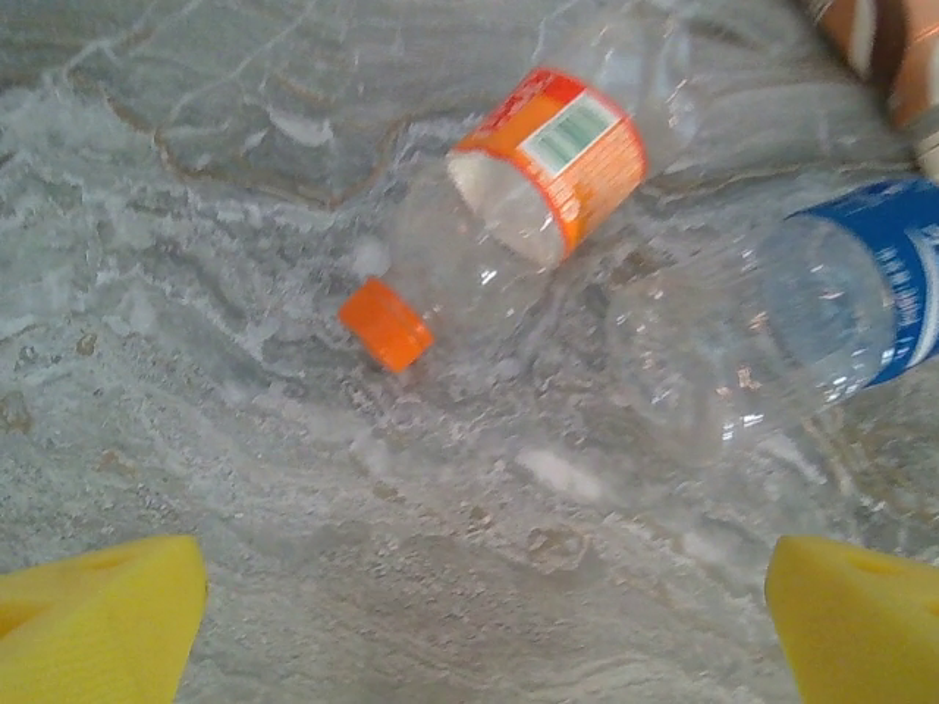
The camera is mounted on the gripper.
The breadth of the green barcode is about 0.015 metres.
